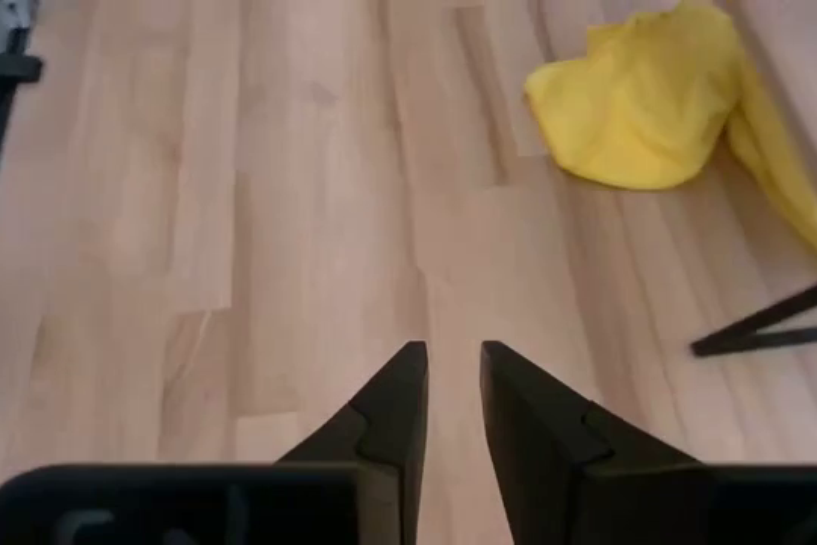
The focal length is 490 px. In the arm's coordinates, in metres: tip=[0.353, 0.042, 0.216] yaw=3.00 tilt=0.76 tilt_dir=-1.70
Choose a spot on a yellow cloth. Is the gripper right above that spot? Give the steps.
Yellow cloth: pixel (634, 105)
Where the gripper would land: (433, 443)
Gap right in the image: about 0.171 m
Gap up in the image: about 0.265 m
Image right, in the arm's axes = (cos(yaw), sin(yaw)) = (cos(3.00), sin(3.00)) = (-0.990, 0.141)
Image up, in the arm's axes = (-sin(yaw), cos(yaw)) = (-0.141, -0.990)
Move = gap right * image right + gap up * image up = 0.171 * (-0.990, 0.141) + 0.265 * (-0.141, -0.990) = (-0.207, -0.238) m
Goal = tip + move = (0.353, 0.042) + (-0.207, -0.238) = (0.146, -0.196) m
Distance to move = sqrt((-0.207)^2 + (-0.238)^2) = 0.315 m
Lined up (within 0.02 m)? 0.315 >= 0.02, so no
